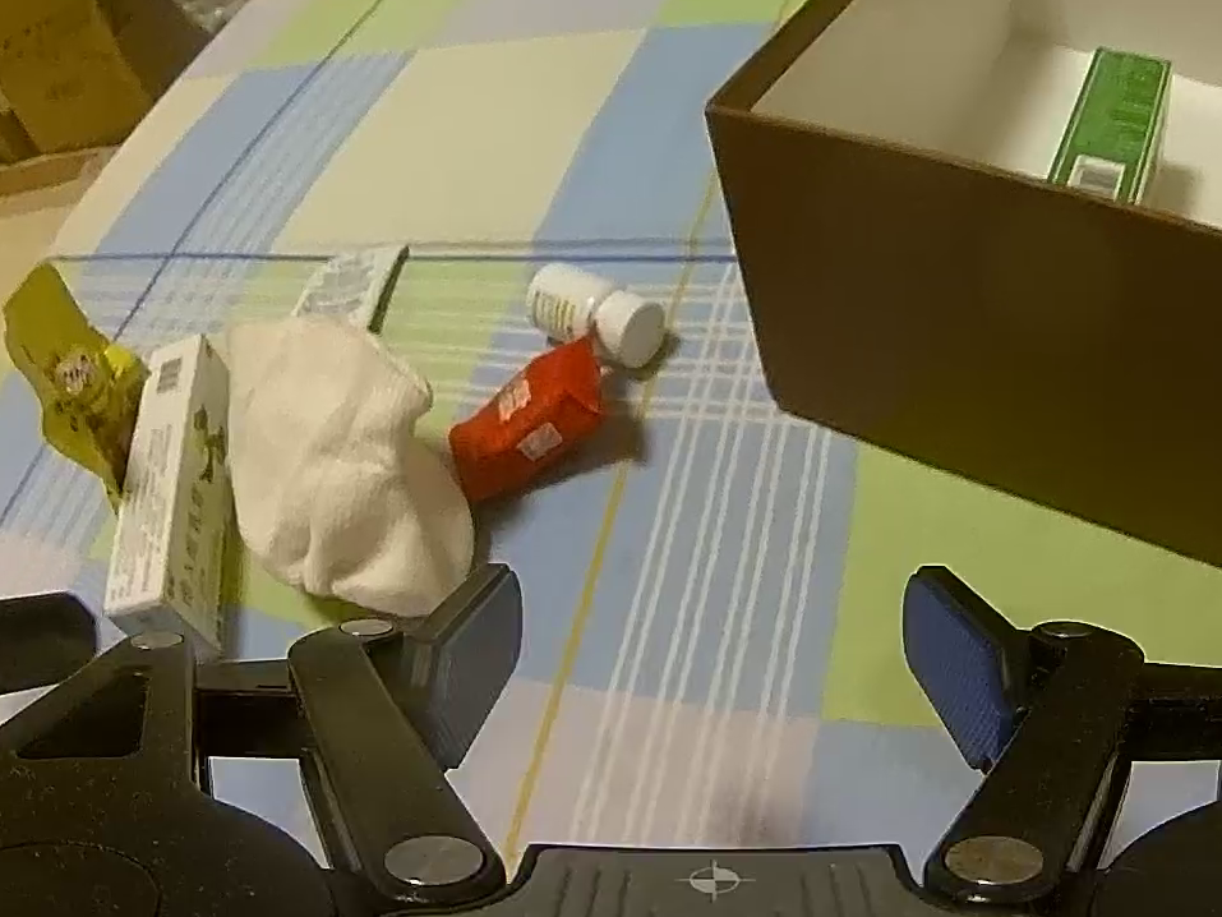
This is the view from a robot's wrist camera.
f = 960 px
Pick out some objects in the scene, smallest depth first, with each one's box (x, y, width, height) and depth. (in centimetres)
white cloth: [227, 317, 247, 299], 26.4 cm
white rectangular box: [105, 336, 126, 322], 28.2 cm
green small box: [1048, 49, 123, 154], 28.8 cm
yellow snack packet: [3, 263, 143, 244], 29.6 cm
red snack packet: [449, 336, 155, 167], 29.9 cm
white pill bottle: [526, 263, 139, 107], 33.6 cm

